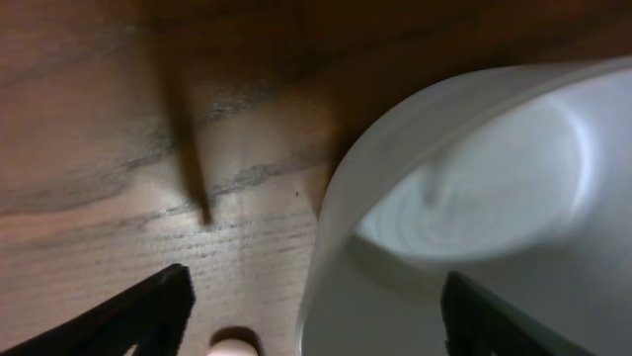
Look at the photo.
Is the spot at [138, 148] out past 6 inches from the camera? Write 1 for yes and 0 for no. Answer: 0
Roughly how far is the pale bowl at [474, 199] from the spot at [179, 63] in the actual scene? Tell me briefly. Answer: Estimated: 4.2 inches.
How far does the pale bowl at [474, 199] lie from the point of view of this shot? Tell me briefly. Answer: 4.6 inches from the camera.
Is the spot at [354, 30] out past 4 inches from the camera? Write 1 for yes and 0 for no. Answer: 0
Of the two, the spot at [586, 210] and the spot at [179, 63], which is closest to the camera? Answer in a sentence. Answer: The closer one is the spot at [179, 63].
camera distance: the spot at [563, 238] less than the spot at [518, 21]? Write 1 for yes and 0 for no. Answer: 0
